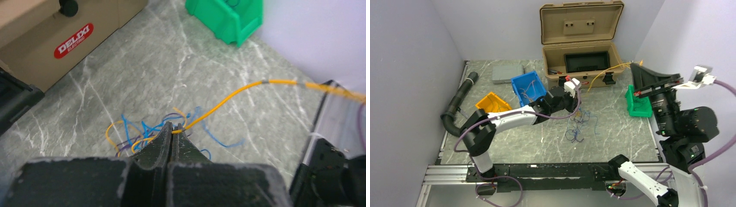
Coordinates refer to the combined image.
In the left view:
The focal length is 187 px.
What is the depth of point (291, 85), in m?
0.46
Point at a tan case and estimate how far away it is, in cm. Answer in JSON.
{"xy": [25, 47], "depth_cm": 21.2}
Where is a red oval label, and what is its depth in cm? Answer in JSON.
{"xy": [73, 40], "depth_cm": 28.1}
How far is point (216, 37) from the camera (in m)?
0.45
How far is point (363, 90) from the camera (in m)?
0.47
